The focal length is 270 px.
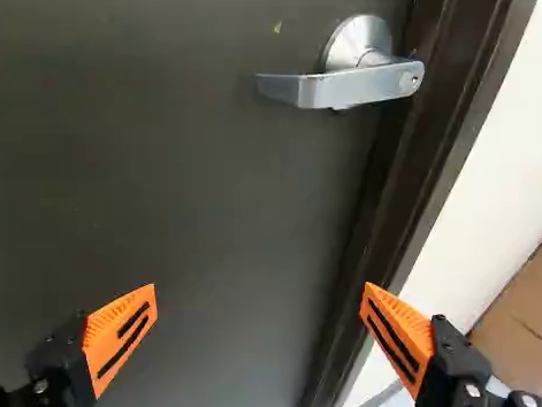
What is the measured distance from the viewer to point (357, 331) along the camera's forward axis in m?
0.495

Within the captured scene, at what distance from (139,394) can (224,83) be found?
1.401 feet

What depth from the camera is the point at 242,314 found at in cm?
40.1

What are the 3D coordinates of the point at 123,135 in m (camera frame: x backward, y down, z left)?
(-0.215, -0.054, 0.117)

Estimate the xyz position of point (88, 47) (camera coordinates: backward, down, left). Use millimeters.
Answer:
(-182, -103, 122)

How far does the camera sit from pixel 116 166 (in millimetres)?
221

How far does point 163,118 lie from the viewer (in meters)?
0.225

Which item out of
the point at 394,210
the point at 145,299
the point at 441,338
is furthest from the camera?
the point at 394,210

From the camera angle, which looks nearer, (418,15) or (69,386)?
(69,386)

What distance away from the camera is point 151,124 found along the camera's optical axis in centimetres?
22.2

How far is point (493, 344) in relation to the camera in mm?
945

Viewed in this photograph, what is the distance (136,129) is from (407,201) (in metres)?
0.320

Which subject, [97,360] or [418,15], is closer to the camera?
[97,360]

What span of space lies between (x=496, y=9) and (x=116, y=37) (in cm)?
30.5

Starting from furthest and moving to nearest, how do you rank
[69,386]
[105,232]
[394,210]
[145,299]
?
[394,210] > [105,232] > [145,299] > [69,386]

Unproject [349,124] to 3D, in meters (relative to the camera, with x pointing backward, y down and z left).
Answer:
(-0.335, -0.091, -0.090)

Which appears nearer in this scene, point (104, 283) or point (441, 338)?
point (441, 338)

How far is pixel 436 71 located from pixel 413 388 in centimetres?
29.8

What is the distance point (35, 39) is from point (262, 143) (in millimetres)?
186

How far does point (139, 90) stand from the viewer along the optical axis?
208 millimetres

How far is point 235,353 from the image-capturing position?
442 mm

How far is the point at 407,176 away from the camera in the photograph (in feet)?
1.156

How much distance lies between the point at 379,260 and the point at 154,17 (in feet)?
1.289
